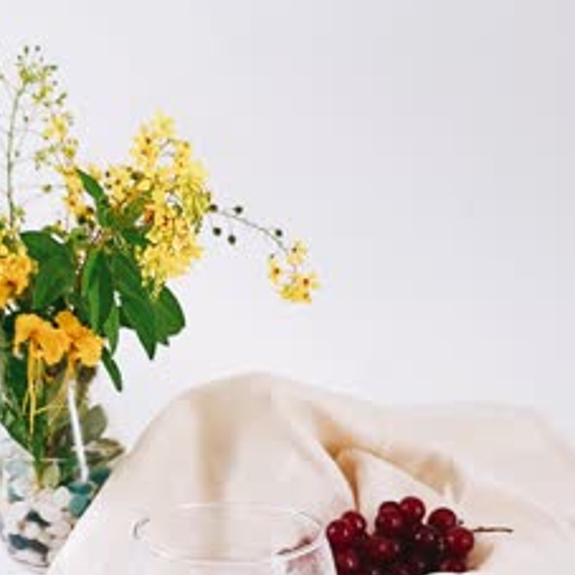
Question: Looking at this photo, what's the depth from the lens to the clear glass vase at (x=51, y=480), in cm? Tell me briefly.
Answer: Maybe 134 centimeters.

